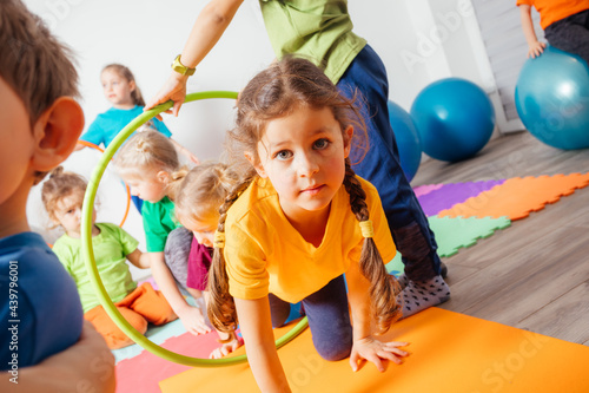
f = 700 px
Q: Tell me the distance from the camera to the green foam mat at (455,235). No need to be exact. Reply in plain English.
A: From where the picture was taken, the green foam mat at (455,235) is about 236 centimetres away.
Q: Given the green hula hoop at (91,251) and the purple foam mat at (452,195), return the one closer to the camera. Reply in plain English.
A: Comparing the green hula hoop at (91,251) and the purple foam mat at (452,195), the smaller distance from the camera belongs to the green hula hoop.
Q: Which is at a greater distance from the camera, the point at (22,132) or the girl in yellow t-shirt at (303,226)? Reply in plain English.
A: Between the point at (22,132) and the girl in yellow t-shirt at (303,226), the more distant from the lens is the girl in yellow t-shirt at (303,226).
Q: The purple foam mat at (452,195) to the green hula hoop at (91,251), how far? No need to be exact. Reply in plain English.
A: The purple foam mat at (452,195) and the green hula hoop at (91,251) sit about 164 centimetres from each other.
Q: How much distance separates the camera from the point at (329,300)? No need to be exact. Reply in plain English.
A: The depth of the point at (329,300) is 178 centimetres.
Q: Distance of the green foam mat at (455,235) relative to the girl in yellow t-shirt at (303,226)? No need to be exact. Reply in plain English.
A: The girl in yellow t-shirt at (303,226) and the green foam mat at (455,235) are 89 centimetres apart.
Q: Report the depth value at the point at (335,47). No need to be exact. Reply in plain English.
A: From the lens, the point at (335,47) is about 180 centimetres away.
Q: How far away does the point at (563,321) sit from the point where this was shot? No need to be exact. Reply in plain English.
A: From where the picture was taken, the point at (563,321) is about 161 centimetres away.
